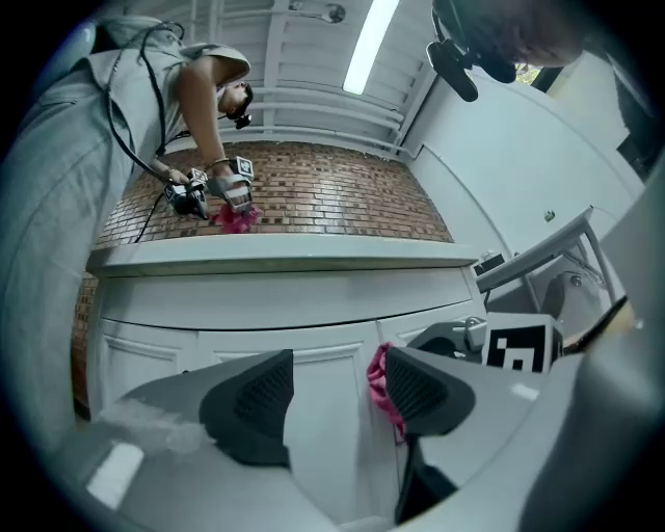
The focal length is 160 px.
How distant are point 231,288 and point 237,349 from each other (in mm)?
94

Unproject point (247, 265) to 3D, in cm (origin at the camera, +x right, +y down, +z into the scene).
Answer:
(-13.4, -0.3, 22.0)

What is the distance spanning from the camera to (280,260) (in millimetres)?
224

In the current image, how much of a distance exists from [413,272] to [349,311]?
165 millimetres

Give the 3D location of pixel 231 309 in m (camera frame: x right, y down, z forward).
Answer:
(-0.158, 0.063, 0.207)

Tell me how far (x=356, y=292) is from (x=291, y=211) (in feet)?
2.750

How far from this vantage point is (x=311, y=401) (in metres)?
0.179

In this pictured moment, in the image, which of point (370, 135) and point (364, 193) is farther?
point (370, 135)

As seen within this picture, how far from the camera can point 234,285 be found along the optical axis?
223 millimetres

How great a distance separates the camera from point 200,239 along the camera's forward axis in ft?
0.657

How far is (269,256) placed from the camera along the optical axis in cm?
21.6

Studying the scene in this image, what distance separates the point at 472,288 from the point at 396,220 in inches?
34.33

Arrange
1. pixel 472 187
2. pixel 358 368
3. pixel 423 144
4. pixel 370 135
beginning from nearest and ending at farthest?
pixel 358 368 → pixel 472 187 → pixel 423 144 → pixel 370 135

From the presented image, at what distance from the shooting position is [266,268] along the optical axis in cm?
23.5

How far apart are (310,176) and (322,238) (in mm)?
1113

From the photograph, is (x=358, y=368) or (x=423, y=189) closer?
(x=358, y=368)

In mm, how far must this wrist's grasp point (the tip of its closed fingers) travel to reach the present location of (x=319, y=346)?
126

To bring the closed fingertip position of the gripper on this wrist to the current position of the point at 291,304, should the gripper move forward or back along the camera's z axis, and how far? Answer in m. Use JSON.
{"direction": "forward", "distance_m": 0.122}

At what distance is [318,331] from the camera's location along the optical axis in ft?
0.733

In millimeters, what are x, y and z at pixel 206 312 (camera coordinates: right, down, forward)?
(-198, 69, 195)

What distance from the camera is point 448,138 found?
1.071 meters

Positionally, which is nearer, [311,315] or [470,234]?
[311,315]

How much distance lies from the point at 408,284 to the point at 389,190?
124.5cm

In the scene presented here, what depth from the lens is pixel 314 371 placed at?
0.653ft

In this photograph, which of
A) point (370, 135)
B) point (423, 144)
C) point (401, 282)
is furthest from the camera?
point (370, 135)

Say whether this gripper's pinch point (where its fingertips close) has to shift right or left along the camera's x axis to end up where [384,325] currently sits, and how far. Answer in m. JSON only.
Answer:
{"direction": "right", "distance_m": 0.075}

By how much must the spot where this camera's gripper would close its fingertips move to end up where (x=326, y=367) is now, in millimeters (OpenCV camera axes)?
(-21, 92, 95)
